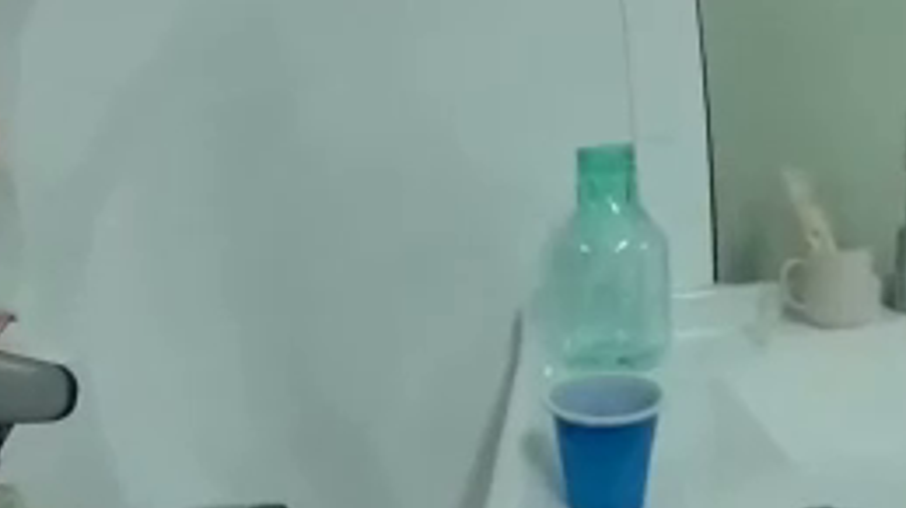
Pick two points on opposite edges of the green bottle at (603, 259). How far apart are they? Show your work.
Actual span ≈ 12.8 cm
Edge pixels: (547, 259), (666, 259)
Span in pixels = 666 − 547 = 119 px
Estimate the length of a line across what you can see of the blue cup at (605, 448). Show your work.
Actual span ≈ 5.3 cm
Edge pixels: (561, 448), (652, 448)
Span in pixels = 652 − 561 = 91 px
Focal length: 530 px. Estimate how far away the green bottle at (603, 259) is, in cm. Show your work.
Depth = focal length × actual span / span in pixels = 530 × 12.8 / 119 = 57.0 cm
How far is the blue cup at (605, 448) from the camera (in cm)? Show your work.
Depth = focal length × actual span / span in pixels = 530 × 5.3 / 91 = 30.9 cm
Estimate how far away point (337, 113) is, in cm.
71.0
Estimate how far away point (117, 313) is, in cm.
80.7
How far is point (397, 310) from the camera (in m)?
0.738
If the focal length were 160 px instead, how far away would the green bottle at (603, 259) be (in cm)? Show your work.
Depth = focal length × actual span / span in pixels = 160 × 12.8 / 119 = 17.2 cm
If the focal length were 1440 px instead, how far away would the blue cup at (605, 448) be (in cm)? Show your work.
Depth = focal length × actual span / span in pixels = 1440 × 5.3 / 91 = 83.9 cm
